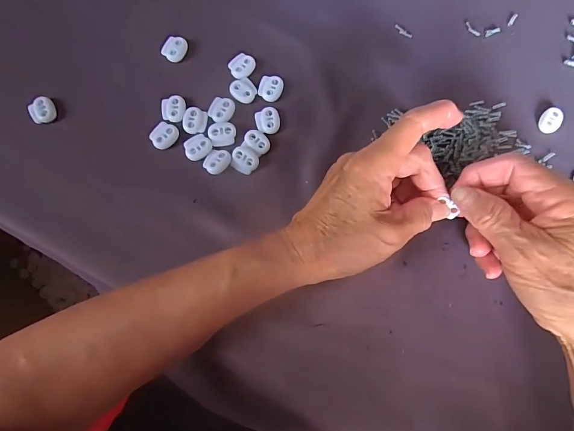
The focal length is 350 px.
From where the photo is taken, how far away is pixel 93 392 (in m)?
0.214

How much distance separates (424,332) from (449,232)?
0.080 metres

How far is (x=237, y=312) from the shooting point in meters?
0.223

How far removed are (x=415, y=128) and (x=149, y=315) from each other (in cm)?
19.7

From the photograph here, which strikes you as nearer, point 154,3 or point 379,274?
point 379,274

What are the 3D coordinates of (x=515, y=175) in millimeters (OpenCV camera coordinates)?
(143, -25, 220)

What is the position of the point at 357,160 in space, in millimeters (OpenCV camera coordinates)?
(43, -34, 217)

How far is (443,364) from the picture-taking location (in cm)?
25.7

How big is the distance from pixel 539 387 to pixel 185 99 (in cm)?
34.1

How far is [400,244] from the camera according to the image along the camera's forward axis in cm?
22.1

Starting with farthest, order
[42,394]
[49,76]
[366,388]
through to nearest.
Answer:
[49,76] > [366,388] > [42,394]

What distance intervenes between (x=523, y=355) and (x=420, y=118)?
186 mm

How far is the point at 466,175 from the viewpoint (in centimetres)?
23.7

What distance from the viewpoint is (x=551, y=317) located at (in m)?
0.201

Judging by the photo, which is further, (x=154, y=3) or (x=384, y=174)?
(x=154, y=3)

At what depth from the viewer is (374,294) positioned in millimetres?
264

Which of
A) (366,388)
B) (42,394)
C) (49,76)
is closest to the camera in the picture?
(42,394)

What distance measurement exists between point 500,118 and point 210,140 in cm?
24.1

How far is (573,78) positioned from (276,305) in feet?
1.032

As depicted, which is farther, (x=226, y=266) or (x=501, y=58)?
(x=501, y=58)

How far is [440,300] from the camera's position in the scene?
26.7 cm

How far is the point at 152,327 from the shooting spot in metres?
0.211

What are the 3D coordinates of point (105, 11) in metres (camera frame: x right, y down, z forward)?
(-0.155, -0.174, 0.300)
